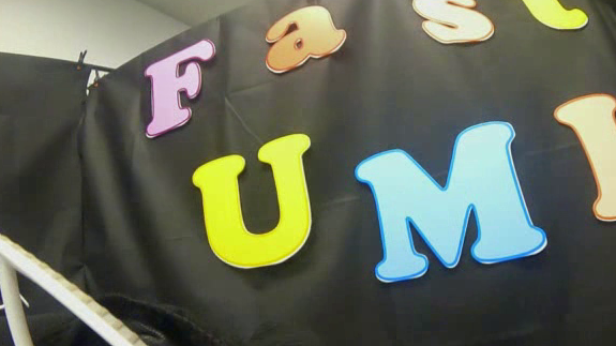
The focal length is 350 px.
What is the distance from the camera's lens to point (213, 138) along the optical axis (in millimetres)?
882

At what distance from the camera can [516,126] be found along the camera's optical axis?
24.72 inches

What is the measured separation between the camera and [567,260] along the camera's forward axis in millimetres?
497

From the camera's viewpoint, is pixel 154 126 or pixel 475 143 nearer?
pixel 475 143

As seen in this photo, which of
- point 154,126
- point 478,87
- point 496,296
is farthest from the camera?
point 154,126

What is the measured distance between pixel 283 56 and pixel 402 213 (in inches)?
22.93

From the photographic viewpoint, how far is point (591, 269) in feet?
1.534

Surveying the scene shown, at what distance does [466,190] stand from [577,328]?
1.299 feet

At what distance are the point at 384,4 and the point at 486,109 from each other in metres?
0.474

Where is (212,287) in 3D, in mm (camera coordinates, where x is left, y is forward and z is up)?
(222, 721, -292)

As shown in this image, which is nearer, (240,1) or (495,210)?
(495,210)

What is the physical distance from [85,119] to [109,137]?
0.759 feet

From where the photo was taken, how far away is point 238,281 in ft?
2.318

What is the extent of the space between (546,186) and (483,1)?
2.024 feet

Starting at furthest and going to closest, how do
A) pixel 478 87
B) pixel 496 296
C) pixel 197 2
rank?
pixel 197 2 > pixel 478 87 > pixel 496 296

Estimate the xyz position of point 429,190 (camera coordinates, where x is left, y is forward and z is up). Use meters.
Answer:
(-0.240, 0.649, -0.033)

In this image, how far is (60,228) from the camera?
0.961m

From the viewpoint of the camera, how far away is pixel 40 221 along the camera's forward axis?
3.005 ft

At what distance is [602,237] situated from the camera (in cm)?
47.8

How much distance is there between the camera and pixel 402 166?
683 mm

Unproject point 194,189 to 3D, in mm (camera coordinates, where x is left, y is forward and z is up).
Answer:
(290, 841, -40)

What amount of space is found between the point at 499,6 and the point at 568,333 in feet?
3.012

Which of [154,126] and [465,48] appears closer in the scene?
[465,48]
